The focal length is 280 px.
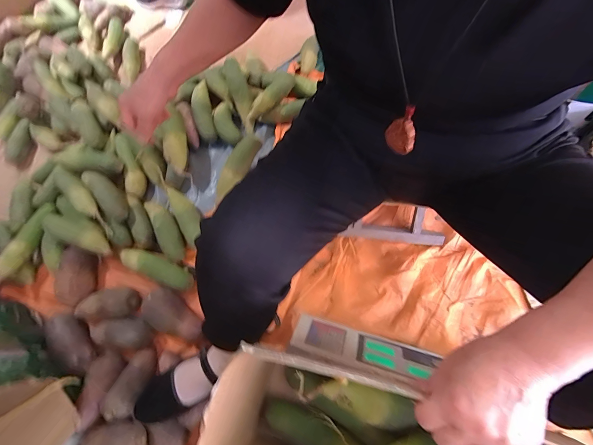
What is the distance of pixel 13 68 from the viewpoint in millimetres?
1028

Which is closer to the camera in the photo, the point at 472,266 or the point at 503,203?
the point at 503,203

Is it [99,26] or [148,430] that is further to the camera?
[99,26]

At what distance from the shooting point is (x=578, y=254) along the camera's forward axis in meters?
0.33

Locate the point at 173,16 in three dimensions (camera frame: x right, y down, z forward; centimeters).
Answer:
(-52.1, -87.5, 119.7)

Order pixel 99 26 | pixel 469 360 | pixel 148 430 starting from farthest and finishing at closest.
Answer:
pixel 99 26, pixel 148 430, pixel 469 360

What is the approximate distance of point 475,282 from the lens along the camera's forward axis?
65.6cm

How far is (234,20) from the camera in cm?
42.7

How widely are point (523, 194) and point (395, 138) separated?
25.2 centimetres

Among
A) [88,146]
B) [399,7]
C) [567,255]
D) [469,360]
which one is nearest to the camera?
[399,7]

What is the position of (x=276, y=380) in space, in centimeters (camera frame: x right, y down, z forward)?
(-3.6, 28.2, 50.4)

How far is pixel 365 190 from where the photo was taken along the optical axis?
0.41 m

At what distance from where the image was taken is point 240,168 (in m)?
0.78

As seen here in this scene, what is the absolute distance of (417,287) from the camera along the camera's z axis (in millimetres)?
651

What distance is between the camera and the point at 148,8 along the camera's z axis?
47.33 inches

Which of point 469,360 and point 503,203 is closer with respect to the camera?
point 469,360

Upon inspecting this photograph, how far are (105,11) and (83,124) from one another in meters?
0.65

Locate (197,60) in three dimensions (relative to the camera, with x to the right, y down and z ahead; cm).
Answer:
(-15.6, -25.4, 44.3)

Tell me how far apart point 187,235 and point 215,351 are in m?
0.32

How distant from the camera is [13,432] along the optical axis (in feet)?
1.61

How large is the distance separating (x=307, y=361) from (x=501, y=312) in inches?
21.51

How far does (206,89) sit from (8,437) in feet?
2.94

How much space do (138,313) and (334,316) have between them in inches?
18.94
